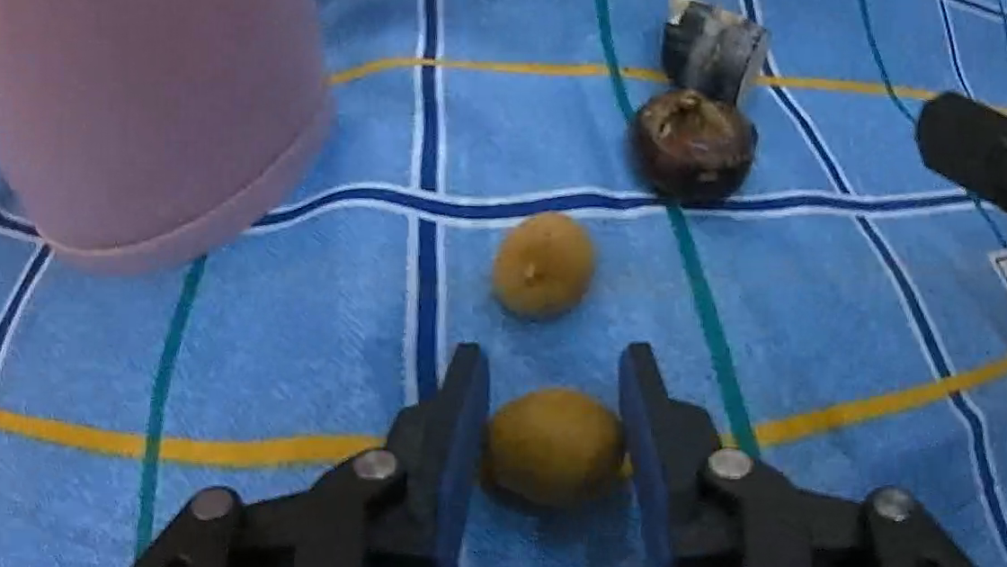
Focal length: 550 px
Relative to the yellow-green fruit seen at (x=555, y=450), does the dark shrivelled fruit seen at (x=694, y=149) belong to the foreground or the background of the shot?
The background
If a gradient fades the image to black at its bottom edge, which of the yellow-green fruit seen at (x=555, y=450) or the dark shrivelled fruit seen at (x=694, y=149) would be dimmed more?
The yellow-green fruit
Dragging both straight at the camera, does the yellow-green fruit seen at (x=555, y=450) reach it before the dark shrivelled fruit seen at (x=694, y=149)?
Yes
